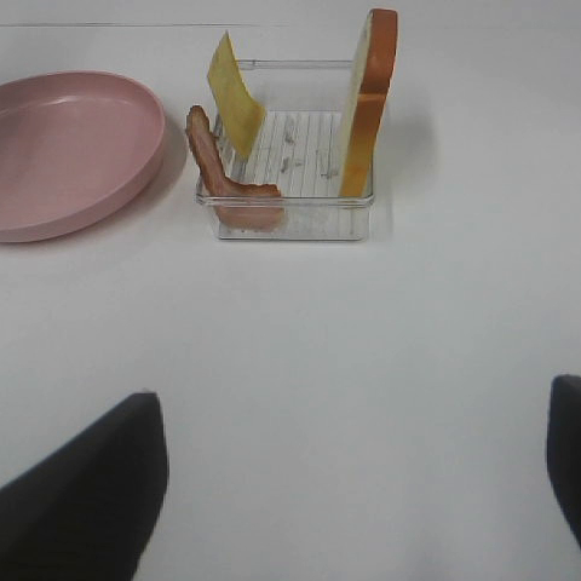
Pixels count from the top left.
please estimate depth for the pinched strip located at 252,218
=> 46.2 cm
Operator check: the pinched strip located at 252,218 left or right of TCP?
=> left
